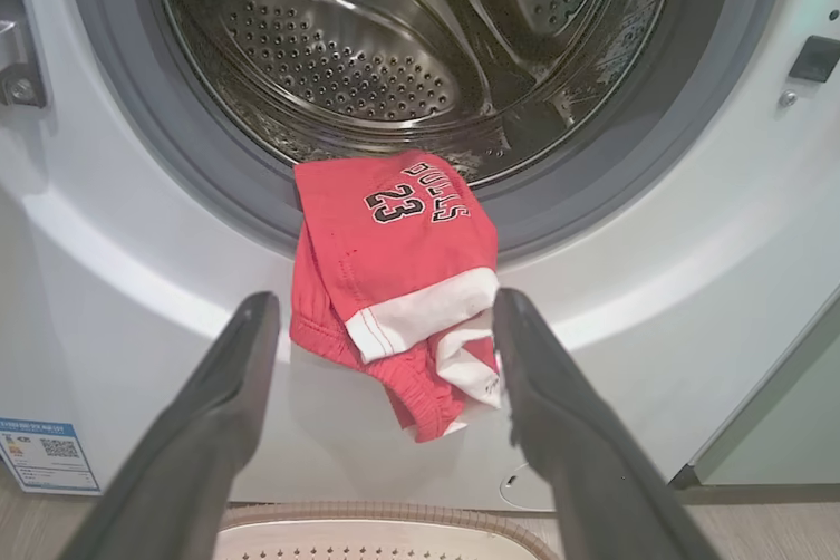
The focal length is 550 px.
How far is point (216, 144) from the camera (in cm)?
32.0
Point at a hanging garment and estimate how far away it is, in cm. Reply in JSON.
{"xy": [393, 279], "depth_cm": 31.7}
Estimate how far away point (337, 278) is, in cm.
31.9
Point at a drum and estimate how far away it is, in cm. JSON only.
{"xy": [405, 0], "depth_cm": 62.4}
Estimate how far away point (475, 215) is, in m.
0.348
